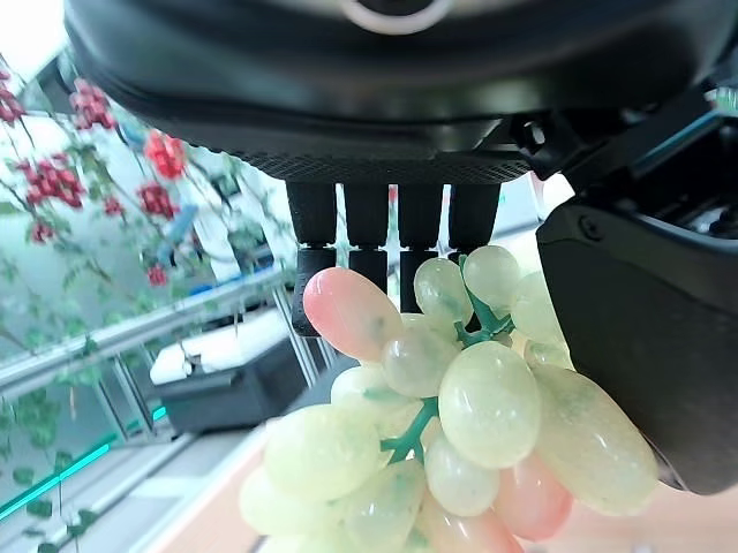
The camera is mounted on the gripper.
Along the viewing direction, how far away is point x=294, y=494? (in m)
About 0.079 metres.

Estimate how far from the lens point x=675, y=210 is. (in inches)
About 2.5 inches.

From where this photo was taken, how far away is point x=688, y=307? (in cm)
About 6.0 centimetres.

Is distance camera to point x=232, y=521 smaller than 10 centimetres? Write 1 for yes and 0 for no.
0

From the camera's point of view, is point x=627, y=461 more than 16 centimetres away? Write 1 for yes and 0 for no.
0

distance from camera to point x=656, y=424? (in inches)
About 3.1 inches.

